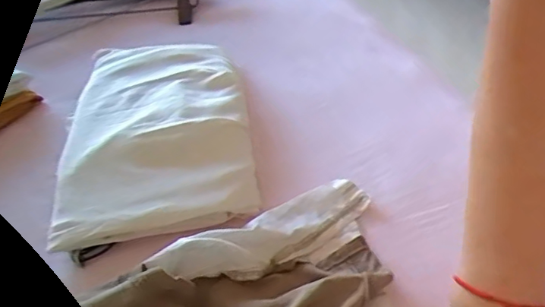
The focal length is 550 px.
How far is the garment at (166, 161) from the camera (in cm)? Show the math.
Edge pixels: (54, 193), (260, 194)
Physical span ≈ 19.7 cm
Apparent span = √((260 - 54)² + (194 - 193)²) = 206 px
Distance from the camera = focal length × physical span / apparent span = 550 × 19.7 / 206 = 52.6 cm
